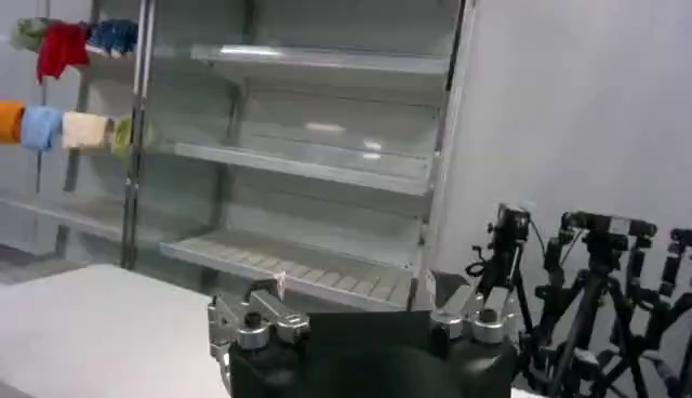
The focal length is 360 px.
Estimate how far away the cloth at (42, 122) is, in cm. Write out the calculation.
Physical span ≈ 18.7 cm
Opposite edges: (42, 106), (42, 150)
Span in the image = 150 − 106 = 44 px
Depth = focal length × physical span ÷ span in the image = 360 × 18.7 ÷ 44 = 153.0 cm
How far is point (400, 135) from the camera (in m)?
1.413
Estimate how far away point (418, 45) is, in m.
1.386
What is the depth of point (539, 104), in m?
1.411
